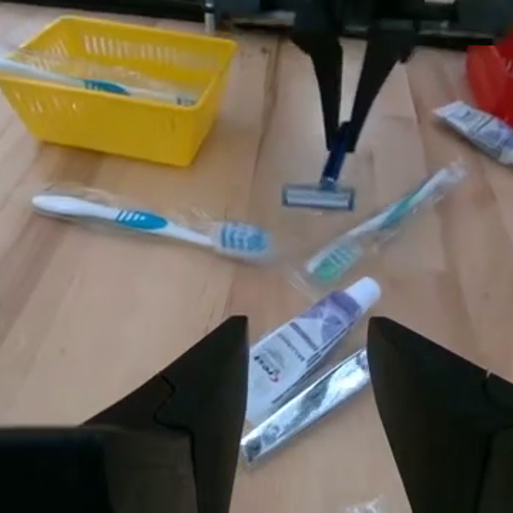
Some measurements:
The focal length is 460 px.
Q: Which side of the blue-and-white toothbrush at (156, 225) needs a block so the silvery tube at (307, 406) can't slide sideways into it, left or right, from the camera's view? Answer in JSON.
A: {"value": "right"}
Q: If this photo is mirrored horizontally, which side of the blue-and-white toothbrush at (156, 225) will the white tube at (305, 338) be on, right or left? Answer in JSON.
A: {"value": "left"}
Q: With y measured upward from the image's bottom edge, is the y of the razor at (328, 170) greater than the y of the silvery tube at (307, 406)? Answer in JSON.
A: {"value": "yes"}
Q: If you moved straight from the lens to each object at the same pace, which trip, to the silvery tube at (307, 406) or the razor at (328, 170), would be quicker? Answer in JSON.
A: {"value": "the silvery tube"}
